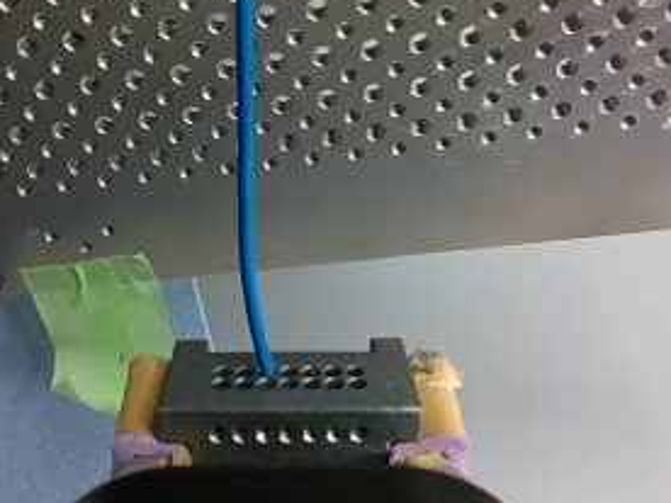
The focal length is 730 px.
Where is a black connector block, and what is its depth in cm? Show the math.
Position in the image: (280, 409)
Edge pixels: (158, 403), (416, 400)
Apparent size = √((416 - 158)² + (403 - 400)²) = 258 px
Physical size ≈ 3.9 cm
Distance = focal length · physical size / apparent size = 730 · 3.9 / 258 = 11.0 cm
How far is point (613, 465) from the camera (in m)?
0.56
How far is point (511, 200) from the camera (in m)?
0.35
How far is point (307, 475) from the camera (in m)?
0.08
